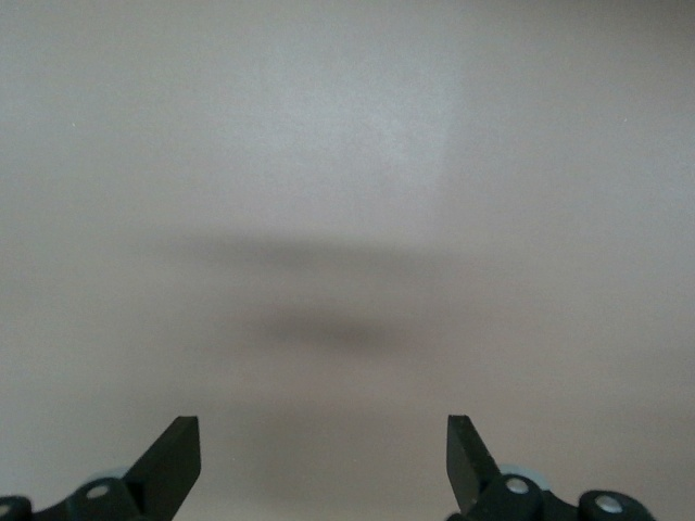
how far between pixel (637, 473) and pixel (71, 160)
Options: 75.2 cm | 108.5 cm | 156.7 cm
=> 75.2 cm
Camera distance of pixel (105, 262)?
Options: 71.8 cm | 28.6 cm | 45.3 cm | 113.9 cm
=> 45.3 cm
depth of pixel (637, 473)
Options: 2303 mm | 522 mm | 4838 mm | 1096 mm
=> 522 mm
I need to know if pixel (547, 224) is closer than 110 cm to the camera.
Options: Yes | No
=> Yes
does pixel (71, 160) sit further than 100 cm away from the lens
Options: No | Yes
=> No
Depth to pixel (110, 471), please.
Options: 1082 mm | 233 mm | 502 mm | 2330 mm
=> 502 mm
